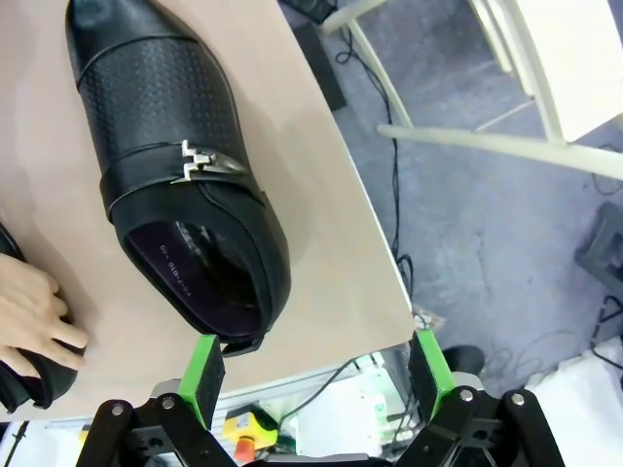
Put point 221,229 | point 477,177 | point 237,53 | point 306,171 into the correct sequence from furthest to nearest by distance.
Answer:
point 477,177 > point 306,171 > point 237,53 > point 221,229

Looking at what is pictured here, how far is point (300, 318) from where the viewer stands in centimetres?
32.9

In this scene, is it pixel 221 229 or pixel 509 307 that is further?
pixel 509 307

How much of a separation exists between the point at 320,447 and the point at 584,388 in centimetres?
216.8

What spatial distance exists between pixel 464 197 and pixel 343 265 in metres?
1.082

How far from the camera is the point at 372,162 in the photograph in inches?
45.79

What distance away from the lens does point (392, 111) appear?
1.062 m

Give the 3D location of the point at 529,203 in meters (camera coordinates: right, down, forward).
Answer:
(0.873, -0.151, 1.229)

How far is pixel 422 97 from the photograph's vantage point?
103.9cm

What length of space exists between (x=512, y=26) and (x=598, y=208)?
132.1cm

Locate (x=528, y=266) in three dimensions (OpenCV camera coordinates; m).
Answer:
(0.974, 0.110, 1.382)

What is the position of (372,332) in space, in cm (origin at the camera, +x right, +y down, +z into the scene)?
(6.1, 9.0, 34.2)

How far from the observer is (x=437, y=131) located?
2.718 ft

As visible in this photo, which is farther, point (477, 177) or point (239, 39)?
point (477, 177)

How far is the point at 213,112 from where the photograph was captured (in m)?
0.191

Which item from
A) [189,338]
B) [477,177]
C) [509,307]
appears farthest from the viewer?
[509,307]

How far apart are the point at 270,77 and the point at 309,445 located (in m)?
0.550

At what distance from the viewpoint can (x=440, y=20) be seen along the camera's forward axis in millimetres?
907

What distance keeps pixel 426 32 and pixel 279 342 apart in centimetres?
103.1

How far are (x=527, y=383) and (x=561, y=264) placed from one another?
94.8 centimetres

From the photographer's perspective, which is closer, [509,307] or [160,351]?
[160,351]

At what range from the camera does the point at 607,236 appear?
47.81 inches

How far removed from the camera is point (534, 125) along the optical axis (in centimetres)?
106.8
